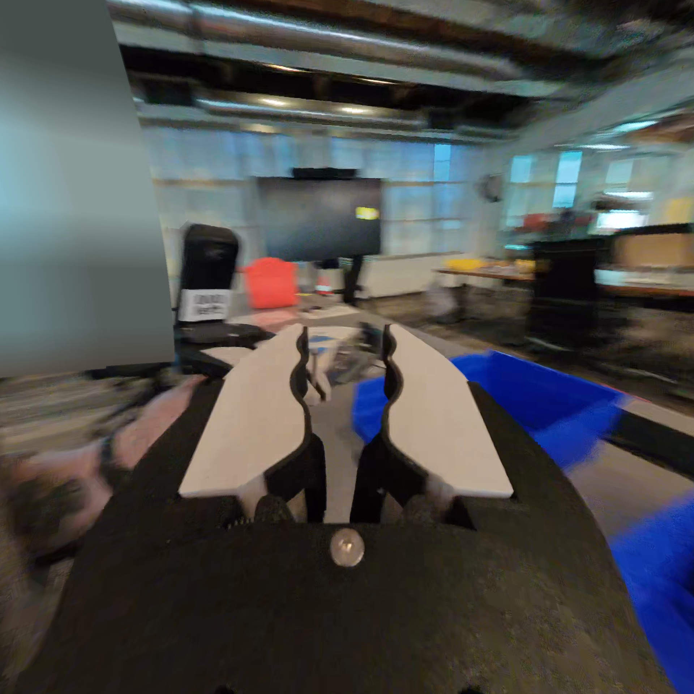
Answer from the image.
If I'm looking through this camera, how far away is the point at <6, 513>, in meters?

The camera is 0.23m from the point at <6, 513>.

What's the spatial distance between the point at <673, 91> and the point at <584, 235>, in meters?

Close to 1.85m.

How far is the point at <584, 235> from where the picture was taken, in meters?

Depth: 4.89m.

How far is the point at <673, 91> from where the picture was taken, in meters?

Estimated at 3.44m.

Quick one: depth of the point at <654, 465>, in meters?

The depth is 0.39m.

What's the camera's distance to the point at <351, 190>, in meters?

The depth is 3.66m.

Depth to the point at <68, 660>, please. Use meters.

I'd say 0.04m.

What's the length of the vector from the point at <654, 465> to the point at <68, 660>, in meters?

Close to 0.58m.

